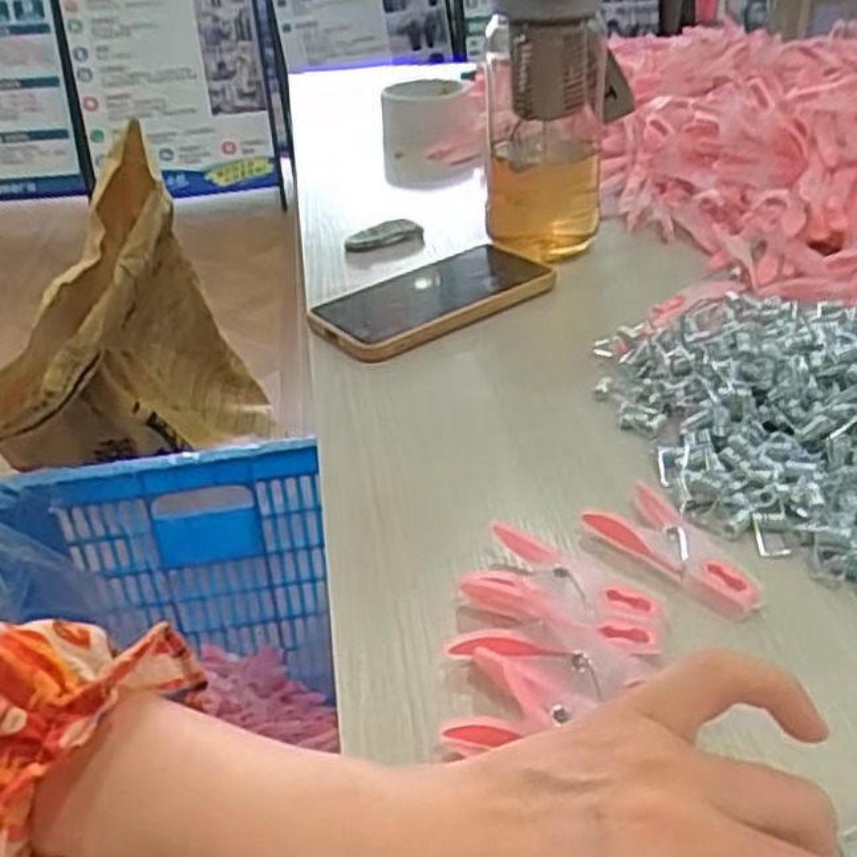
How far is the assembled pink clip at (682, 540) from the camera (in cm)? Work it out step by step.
Edges: (589, 510), (757, 609)
Physical span across the view ≈ 8.0 cm
Span in the image = √((757 - 589)² + (609 - 510)²) = 195 px
Focal length ≈ 900 px
Distance = focal length × physical span / span in the image = 900 × 8.0 / 195 = 36.9 cm
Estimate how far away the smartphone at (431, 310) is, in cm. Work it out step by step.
Edges: (331, 343), (544, 263)
Physical span across the view ≈ 14.9 cm
Span in the image = √((544 - 331)² + (343 - 263)²) = 228 px
Distance = focal length × physical span / span in the image = 900 × 14.9 / 228 = 58.8 cm
